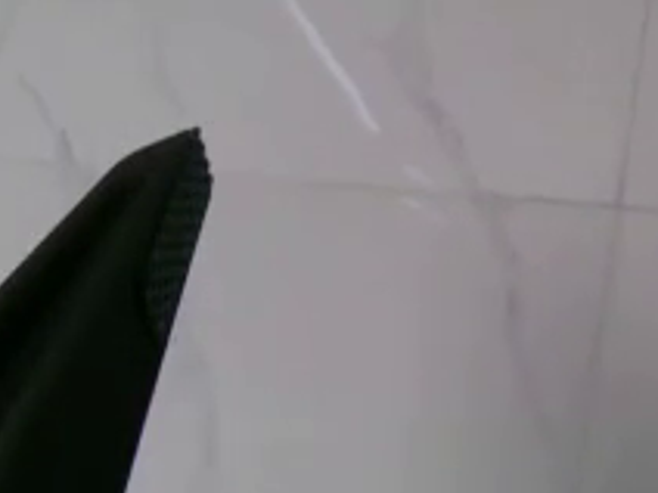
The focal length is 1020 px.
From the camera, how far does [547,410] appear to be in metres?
0.919

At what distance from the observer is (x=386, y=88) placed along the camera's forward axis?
1095mm

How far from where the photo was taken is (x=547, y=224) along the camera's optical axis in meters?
0.977

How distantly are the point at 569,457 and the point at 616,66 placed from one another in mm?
400

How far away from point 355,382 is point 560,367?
0.199 meters

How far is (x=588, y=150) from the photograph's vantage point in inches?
38.81

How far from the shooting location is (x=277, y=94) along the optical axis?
113.9cm

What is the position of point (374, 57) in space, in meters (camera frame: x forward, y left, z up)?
(1.112, -0.053, 0.210)

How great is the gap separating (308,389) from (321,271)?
0.393 ft

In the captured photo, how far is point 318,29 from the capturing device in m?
1.152

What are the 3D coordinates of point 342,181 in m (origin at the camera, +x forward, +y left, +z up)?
(1.073, -0.019, 0.070)

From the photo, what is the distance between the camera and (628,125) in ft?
3.212

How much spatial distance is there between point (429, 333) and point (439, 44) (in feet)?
1.060

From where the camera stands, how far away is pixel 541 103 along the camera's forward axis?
102.2cm

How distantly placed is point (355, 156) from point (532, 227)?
0.211 metres

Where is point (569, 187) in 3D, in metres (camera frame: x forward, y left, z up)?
(0.980, -0.241, 0.059)

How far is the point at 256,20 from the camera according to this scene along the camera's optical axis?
1.186 m
